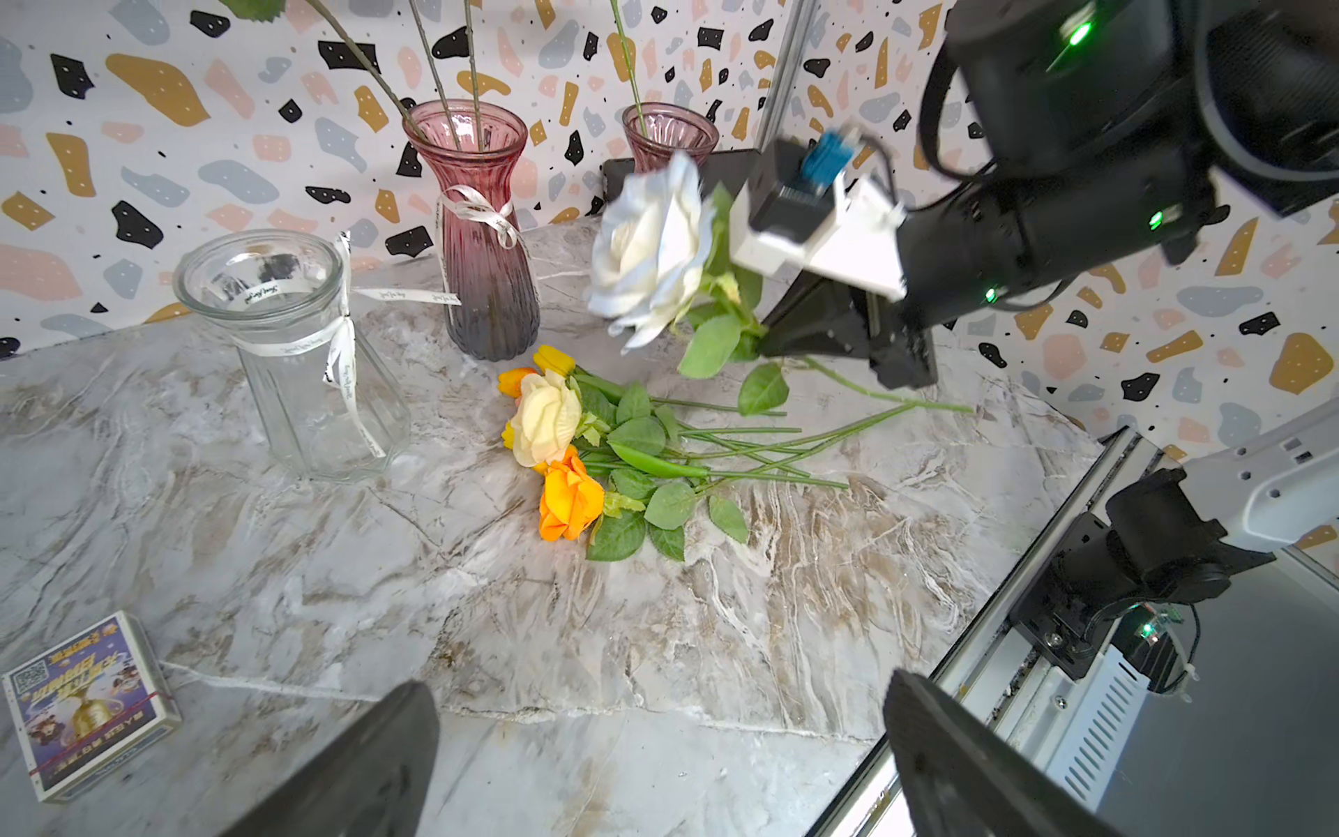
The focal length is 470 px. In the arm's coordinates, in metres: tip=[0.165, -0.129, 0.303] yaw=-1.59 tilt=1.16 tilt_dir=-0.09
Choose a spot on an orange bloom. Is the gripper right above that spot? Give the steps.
Orange bloom: at (574, 495)
Spot straight below the gripper: (588, 801)
Error right in the picture ≈ -0.034 m
Error up in the picture ≈ 0.193 m
Picture right, in the arm's axes = (cos(yaw), sin(yaw)) = (cos(-1.59), sin(-1.59)) = (-0.019, -1.000)
Picture up, in the arm's axes = (-sin(yaw), cos(yaw)) = (1.000, -0.019)
Move = error right × picture right + error up × picture up = -0.034 × (-0.019, -1.000) + 0.193 × (1.000, -0.019) = (0.194, 0.030) m
Goal = tip + move = (0.165, -0.129) + (0.194, 0.030) = (0.359, -0.099) m
Distance to move = √(0.194² + 0.030²) = 0.196 m
Lined up (within 0.02 m)? 0.196 ≥ 0.02, so no
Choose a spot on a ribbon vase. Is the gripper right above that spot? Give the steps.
Ribbon vase: at (504, 298)
Spot straight below the gripper: (588, 801)
Error right in the picture ≈ -0.124 m
Error up in the picture ≈ 0.375 m
Picture right, in the arm's axes = (cos(yaw), sin(yaw)) = (cos(-1.59), sin(-1.59)) = (-0.019, -1.000)
Picture up, in the arm's axes = (-sin(yaw), cos(yaw)) = (1.000, -0.019)
Move = error right × picture right + error up × picture up = -0.124 × (-0.019, -1.000) + 0.375 × (1.000, -0.019) = (0.377, 0.117) m
Goal = tip + move = (0.165, -0.129) + (0.377, 0.117) = (0.542, -0.012) m
Distance to move = √(0.377² + 0.117²) = 0.395 m
Lined up (within 0.02 m)? 0.395 ≥ 0.02, so no
